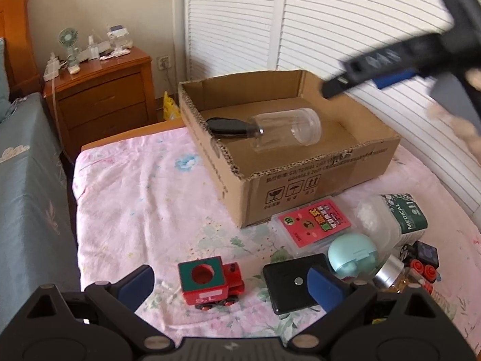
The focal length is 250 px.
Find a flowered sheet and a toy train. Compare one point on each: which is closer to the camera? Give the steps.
Flowered sheet: pixel (148, 204), depth: about 28.9 cm
Toy train: pixel (210, 284), depth: about 18.3 cm
Compare the depths: 18.3 < 28.9
Answer: toy train
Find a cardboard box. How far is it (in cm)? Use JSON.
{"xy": [257, 186], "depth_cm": 22.5}
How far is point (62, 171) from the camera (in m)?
0.80
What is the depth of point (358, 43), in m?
0.47
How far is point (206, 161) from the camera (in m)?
0.31
